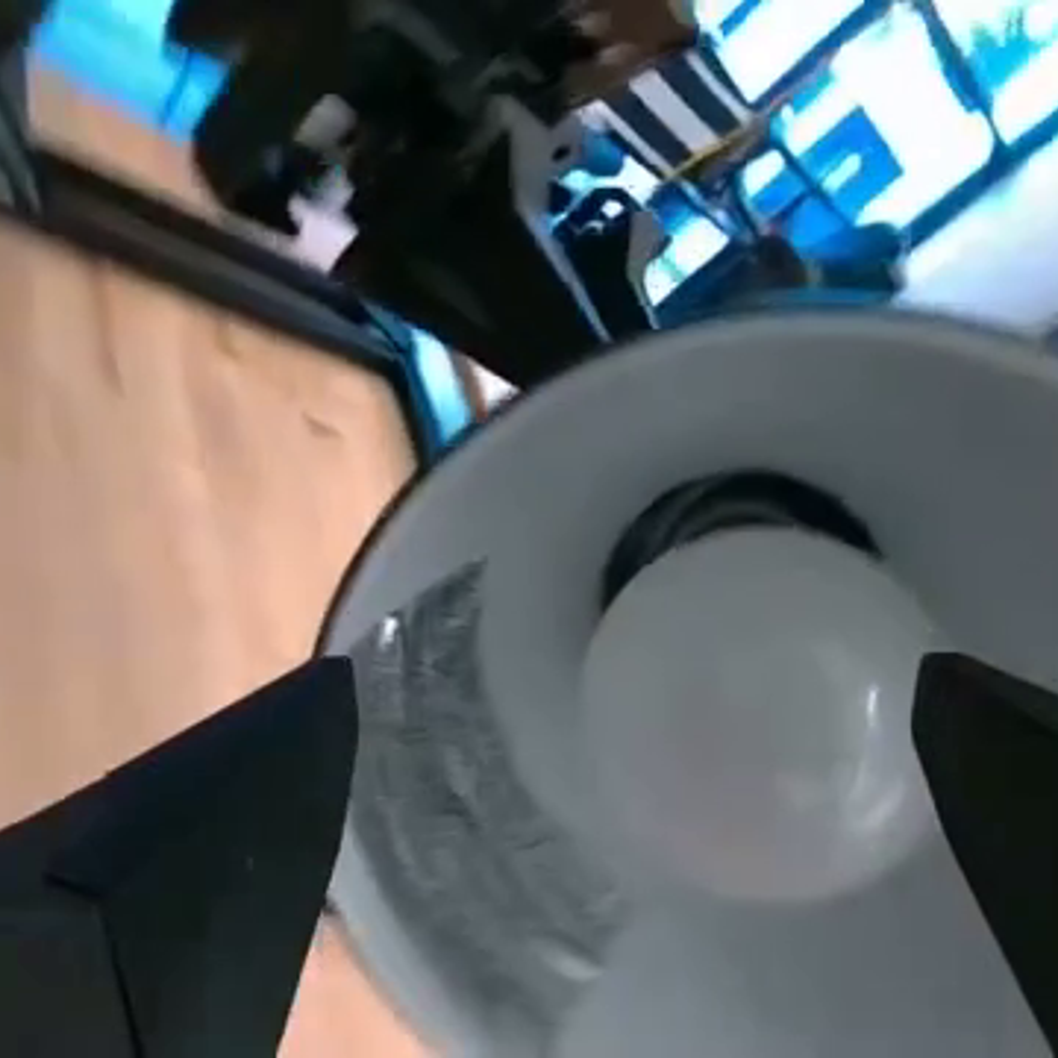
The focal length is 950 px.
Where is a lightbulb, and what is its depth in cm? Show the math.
Position in the image: (753, 718)
Opposite edges: (759, 530), (759, 900)
Size in the image = 900 - 530 = 370 px
Physical size ≈ 6.7 cm
Depth = focal length * physical size / size in the image = 950 * 6.7 / 370 = 17.2 cm
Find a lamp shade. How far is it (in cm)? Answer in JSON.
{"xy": [648, 877], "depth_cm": 17.5}
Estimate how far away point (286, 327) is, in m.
0.685
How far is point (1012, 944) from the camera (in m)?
0.087
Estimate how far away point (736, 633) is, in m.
0.173
